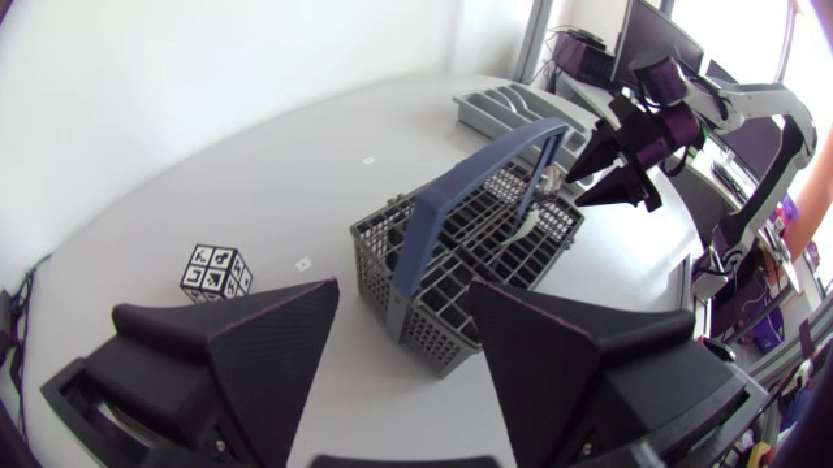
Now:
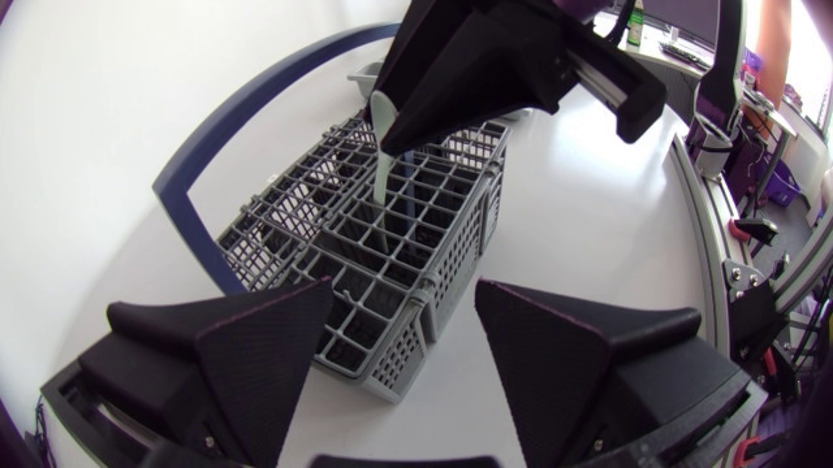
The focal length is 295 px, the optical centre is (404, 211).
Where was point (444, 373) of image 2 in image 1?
[478, 365]
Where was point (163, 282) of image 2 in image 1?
[236, 214]
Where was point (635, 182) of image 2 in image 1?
[642, 278]
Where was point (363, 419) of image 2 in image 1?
[412, 383]
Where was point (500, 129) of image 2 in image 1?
[578, 215]
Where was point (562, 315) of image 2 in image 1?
on the gripper
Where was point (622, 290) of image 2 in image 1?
hidden
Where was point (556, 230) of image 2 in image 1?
[577, 293]
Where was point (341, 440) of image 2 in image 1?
[389, 395]
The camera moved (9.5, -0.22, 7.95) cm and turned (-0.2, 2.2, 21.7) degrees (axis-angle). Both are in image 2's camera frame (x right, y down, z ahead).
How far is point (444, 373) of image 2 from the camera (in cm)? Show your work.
Match in image 1: (478, 365)
Lens distortion: too large to triangulate
Estimated depth: about 21.1 cm
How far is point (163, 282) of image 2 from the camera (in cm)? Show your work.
Match in image 1: (236, 214)
Lens distortion: too large to triangulate
Estimated depth: about 31.2 cm
